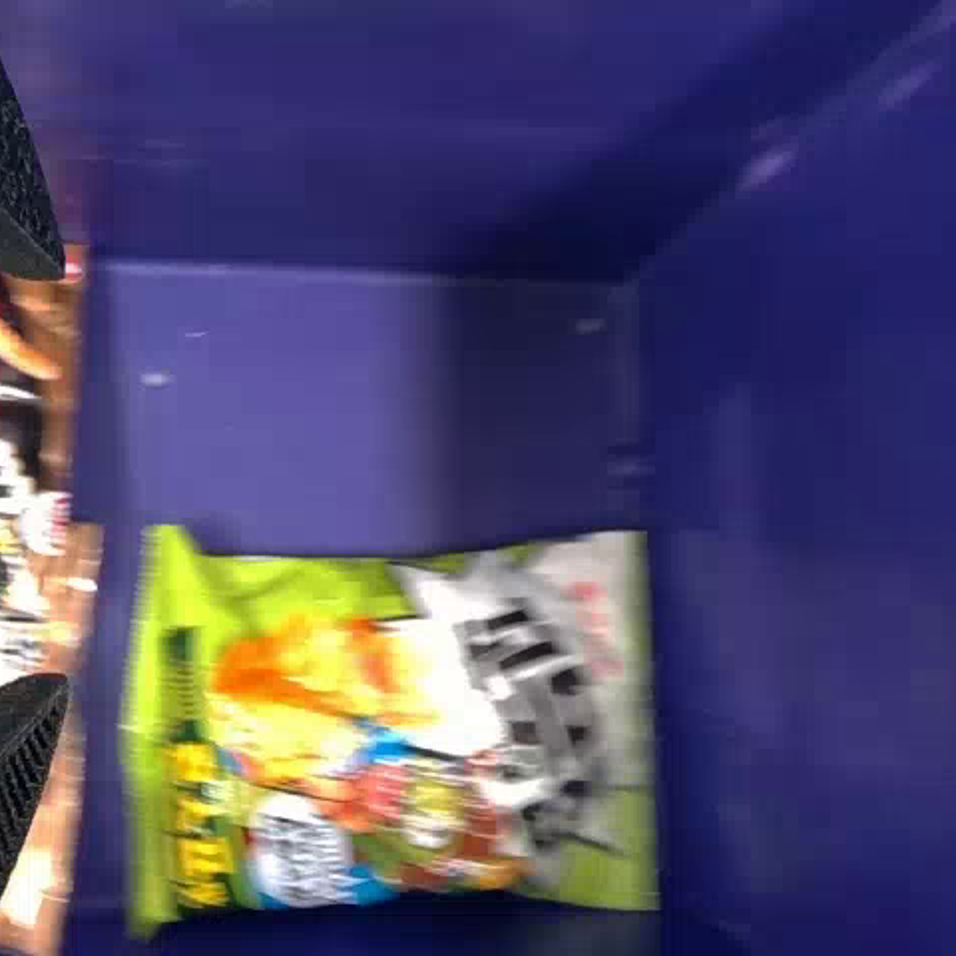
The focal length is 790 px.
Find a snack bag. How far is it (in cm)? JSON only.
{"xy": [357, 731], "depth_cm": 31.6}
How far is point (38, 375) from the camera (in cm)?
33.2
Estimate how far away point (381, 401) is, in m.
0.395
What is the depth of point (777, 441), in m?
0.305
